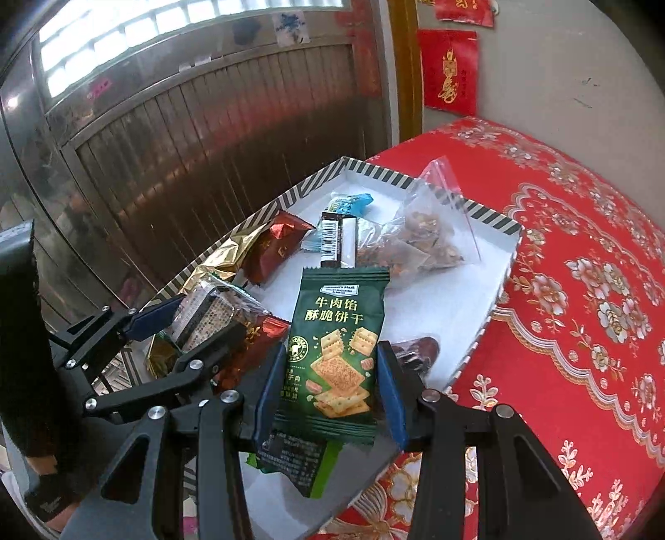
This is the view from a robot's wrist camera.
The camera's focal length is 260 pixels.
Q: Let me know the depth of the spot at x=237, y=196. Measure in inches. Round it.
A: 18 inches
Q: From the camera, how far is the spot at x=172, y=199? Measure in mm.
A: 375 millimetres
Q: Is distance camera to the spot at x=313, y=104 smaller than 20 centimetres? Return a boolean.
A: false
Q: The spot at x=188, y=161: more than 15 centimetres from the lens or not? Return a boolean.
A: true
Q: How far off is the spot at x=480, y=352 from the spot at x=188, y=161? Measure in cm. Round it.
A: 48 centimetres
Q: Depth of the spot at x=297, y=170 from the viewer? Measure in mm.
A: 534 millimetres
